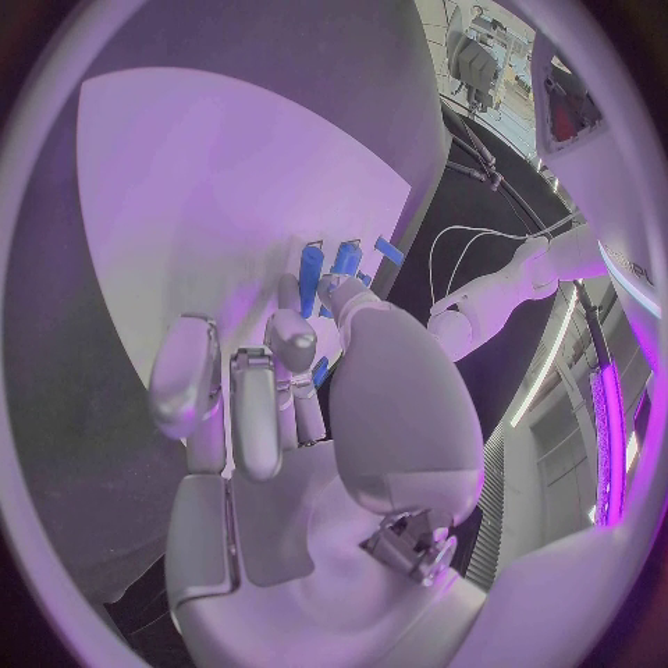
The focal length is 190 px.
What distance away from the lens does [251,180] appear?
7.6cm

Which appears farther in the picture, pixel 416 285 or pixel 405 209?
pixel 416 285

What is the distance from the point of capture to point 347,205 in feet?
0.503

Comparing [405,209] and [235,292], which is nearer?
[235,292]

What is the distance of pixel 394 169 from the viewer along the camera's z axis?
190 mm

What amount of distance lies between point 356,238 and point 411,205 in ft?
0.768

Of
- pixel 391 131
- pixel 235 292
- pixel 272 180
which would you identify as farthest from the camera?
pixel 391 131

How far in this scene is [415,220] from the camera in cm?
46.2

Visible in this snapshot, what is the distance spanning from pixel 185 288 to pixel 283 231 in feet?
0.213

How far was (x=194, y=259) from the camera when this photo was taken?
7.3 centimetres

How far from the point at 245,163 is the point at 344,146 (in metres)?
0.080

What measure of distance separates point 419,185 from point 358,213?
0.259 meters

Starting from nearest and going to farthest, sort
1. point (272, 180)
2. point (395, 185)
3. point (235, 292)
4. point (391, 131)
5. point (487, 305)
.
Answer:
point (272, 180), point (235, 292), point (391, 131), point (395, 185), point (487, 305)

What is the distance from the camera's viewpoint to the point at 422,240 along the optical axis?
0.641 meters

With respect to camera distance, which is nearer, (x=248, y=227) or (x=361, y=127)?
(x=248, y=227)

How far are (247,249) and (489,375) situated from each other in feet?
3.833

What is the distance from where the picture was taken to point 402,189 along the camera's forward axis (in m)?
0.248

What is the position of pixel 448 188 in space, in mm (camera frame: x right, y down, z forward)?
(445, -423, 522)

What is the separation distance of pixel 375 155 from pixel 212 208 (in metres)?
0.153

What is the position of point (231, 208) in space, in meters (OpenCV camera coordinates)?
(-0.046, -0.048, 0.076)

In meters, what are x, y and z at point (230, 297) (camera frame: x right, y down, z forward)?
(-0.058, -0.017, 0.104)

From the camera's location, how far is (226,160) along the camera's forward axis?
0.061m

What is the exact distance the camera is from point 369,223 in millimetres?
212
